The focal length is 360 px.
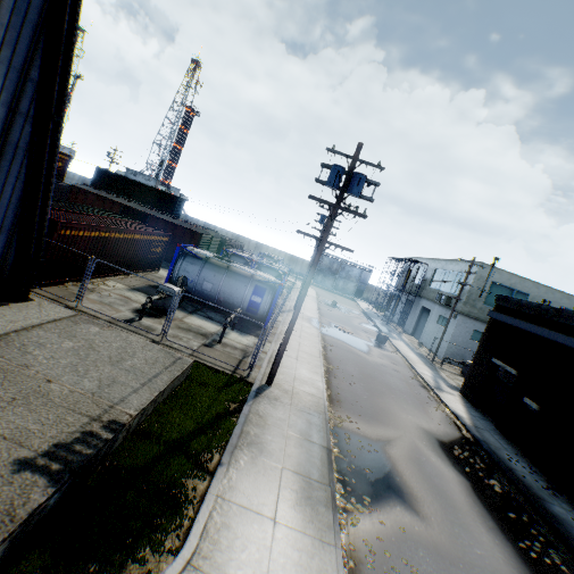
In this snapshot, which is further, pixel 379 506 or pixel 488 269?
pixel 488 269

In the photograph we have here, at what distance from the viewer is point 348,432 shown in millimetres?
13696

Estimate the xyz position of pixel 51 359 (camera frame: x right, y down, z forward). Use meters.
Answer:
(-6.12, 1.85, 9.57)

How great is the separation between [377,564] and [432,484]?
5022 millimetres

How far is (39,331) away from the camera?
1074cm

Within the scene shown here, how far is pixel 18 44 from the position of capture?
8.71 m

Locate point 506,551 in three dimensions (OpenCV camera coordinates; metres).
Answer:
(5.87, 7.04, 10.37)

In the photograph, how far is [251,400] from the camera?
12.8 meters

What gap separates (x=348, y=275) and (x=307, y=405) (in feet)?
186

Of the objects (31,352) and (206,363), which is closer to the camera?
(31,352)

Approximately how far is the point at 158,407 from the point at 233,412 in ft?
8.43

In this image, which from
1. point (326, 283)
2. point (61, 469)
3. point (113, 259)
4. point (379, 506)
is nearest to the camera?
point (61, 469)

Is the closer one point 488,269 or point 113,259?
point 113,259

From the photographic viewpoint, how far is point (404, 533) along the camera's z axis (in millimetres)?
9477

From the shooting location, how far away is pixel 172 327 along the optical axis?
54.8 ft

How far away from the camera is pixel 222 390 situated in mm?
12573

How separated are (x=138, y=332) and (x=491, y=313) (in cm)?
1959

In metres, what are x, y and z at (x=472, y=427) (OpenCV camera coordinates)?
(9.32, 7.00, 18.99)

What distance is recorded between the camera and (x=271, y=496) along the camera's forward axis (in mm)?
8618

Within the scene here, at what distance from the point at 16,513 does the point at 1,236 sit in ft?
27.7

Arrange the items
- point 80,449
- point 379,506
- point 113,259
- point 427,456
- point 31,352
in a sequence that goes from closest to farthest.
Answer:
point 80,449
point 31,352
point 379,506
point 427,456
point 113,259

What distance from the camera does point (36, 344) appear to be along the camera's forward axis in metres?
9.98

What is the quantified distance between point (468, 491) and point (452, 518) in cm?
240
